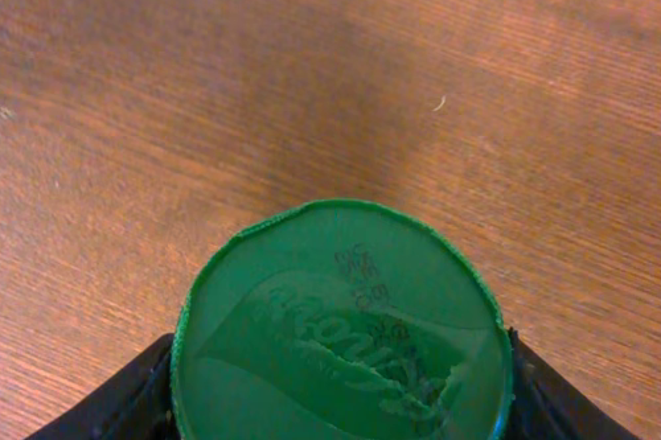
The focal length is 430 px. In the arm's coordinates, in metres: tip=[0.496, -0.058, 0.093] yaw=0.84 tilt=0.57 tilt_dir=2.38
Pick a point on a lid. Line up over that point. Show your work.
Lid: at (341, 345)
Where the gripper would land: (329, 360)
Offset right in the image ≈ 0.002 m
Offset up in the image ≈ 0.007 m
Image right, in the arm's axes = (cos(yaw), sin(yaw)) = (cos(0.84), sin(0.84)) = (0.667, 0.745)
Image up, in the arm's axes = (-sin(yaw), cos(yaw)) = (-0.745, 0.667)
Move = offset right × image right + offset up × image up = 0.002 × (0.667, 0.745) + 0.007 × (-0.745, 0.667) = (-0.004, 0.006) m
Target = tip + move = (0.496, -0.058) + (-0.004, 0.006) = (0.492, -0.052) m
Distance to move = √((-0.004)² + 0.006²) = 0.007 m
Lined up to begin with (within 0.02 m)? 0.007 < 0.02, so yes
